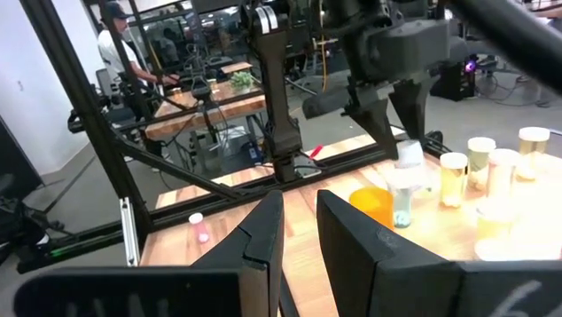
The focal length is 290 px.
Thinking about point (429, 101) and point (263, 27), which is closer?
point (263, 27)

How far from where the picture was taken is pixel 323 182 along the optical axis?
2.388 ft

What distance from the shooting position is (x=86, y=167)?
373.0 centimetres

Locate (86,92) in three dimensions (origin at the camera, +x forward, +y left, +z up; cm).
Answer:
(54.2, 37.2, 12.5)

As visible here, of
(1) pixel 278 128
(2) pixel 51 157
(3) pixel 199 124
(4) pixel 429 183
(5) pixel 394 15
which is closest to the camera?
(5) pixel 394 15

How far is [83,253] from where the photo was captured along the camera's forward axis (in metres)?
0.663

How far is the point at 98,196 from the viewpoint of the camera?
2983mm

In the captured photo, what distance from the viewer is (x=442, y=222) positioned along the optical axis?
0.322m

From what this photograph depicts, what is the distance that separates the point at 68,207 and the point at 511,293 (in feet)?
11.887

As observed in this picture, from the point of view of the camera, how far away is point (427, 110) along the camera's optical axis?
328.7 centimetres

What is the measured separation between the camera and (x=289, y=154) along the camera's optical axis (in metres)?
0.696

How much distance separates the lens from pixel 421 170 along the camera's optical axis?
0.318m

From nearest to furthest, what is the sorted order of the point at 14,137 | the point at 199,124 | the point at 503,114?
1. the point at 199,124
2. the point at 503,114
3. the point at 14,137

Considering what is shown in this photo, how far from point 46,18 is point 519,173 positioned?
29.87 inches

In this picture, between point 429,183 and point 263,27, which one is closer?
point 429,183

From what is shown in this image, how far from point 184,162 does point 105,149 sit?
46.22 inches

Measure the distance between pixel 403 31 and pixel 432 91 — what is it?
152.36 inches

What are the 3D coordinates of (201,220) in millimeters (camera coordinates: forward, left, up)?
(597, 164, -128)

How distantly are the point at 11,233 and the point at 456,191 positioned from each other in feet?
2.741

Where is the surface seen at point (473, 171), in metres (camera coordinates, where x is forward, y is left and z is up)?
(0.352, -0.236, -0.016)

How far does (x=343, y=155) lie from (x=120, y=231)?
1.953ft

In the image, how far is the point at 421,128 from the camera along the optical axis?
12.80 inches

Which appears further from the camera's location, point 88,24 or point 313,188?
point 88,24
